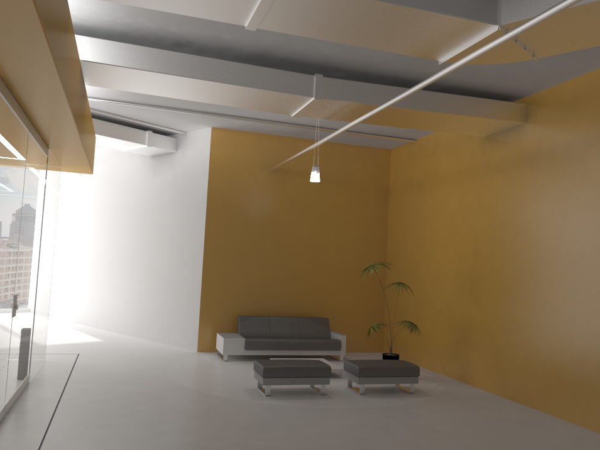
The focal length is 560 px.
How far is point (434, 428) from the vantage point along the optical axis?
654 cm

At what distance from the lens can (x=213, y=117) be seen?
10.5 meters

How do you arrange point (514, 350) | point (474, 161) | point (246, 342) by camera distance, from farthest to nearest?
point (246, 342), point (474, 161), point (514, 350)

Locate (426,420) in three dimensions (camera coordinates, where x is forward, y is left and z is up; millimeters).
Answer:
(6878, -1554, -2402)

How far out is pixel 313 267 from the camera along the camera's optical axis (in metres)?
11.8

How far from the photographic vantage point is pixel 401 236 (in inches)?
463

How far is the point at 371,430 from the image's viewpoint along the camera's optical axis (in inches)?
248

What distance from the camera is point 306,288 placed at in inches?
462

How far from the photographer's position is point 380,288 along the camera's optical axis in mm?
12249

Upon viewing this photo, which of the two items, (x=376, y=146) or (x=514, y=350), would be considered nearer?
(x=514, y=350)

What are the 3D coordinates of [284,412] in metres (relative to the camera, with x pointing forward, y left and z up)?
(6.87, 0.19, -2.31)

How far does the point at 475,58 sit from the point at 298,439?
13.6 feet

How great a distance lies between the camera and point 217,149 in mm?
11292

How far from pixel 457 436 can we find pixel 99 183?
36.2 ft

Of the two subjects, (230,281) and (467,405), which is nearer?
(467,405)

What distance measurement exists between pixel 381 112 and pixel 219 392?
4.54 metres

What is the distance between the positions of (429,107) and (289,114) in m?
2.00

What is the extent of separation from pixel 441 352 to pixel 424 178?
3374mm

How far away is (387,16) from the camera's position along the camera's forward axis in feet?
16.6

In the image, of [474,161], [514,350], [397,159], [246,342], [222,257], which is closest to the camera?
[514,350]

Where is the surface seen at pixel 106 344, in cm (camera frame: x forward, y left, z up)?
(1133, 395, -243)

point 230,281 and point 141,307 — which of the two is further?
point 141,307

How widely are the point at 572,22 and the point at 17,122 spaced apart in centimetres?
541
